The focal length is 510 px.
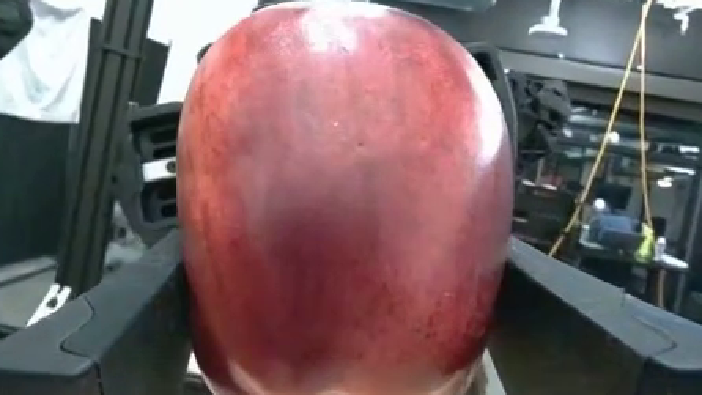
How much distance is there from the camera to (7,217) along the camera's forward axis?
2.429 metres

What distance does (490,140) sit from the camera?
3.38 inches

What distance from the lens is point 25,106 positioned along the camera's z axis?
221.2cm

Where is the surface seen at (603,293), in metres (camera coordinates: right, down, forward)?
(0.037, 0.014, 0.080)

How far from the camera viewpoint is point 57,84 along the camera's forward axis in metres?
2.293

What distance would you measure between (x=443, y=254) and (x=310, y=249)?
0.020 meters

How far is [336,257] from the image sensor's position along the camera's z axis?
78 millimetres

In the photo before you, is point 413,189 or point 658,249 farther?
point 658,249

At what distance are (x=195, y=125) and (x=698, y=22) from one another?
4734mm

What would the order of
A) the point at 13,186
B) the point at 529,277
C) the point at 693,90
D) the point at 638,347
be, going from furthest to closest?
the point at 693,90 > the point at 13,186 > the point at 529,277 > the point at 638,347

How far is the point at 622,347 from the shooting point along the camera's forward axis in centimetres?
6.8

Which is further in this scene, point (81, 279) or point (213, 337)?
point (81, 279)

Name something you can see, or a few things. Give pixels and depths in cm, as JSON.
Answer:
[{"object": "apple", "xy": [342, 208], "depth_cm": 7.7}]

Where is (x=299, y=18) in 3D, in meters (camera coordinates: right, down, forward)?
(-0.009, -0.030, 0.085)

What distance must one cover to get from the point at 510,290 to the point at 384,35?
0.159 ft

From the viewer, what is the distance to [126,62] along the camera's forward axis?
486 millimetres

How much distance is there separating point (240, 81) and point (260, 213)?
0.022m

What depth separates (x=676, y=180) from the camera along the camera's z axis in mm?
4079
